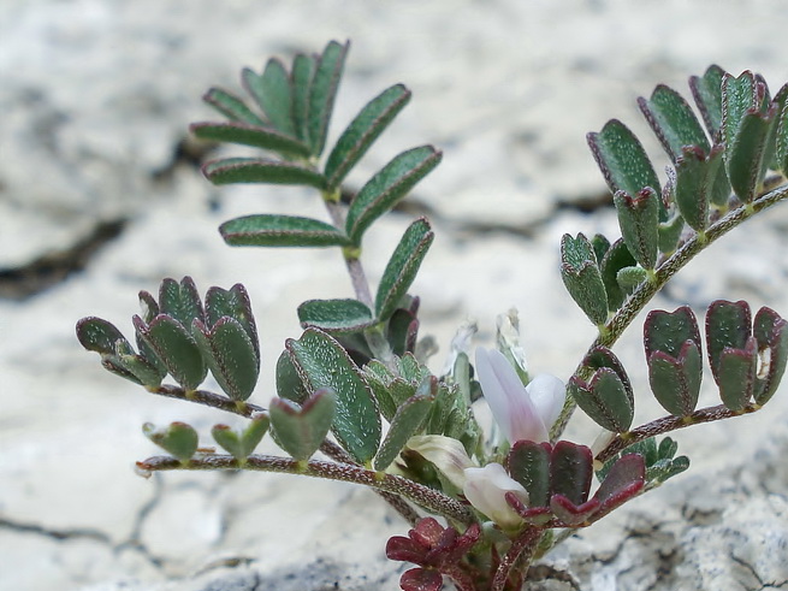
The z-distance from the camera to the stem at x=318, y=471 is 3.8 inches.
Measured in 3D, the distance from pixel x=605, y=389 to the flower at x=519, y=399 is 0.3 inches.
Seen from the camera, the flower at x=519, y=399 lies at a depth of 4.0 inches.
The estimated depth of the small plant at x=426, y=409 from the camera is 3.7 inches.
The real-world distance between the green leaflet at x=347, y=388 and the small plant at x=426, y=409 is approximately 0.3 inches.
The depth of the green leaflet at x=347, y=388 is 3.9 inches.
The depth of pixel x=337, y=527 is 5.1 inches.
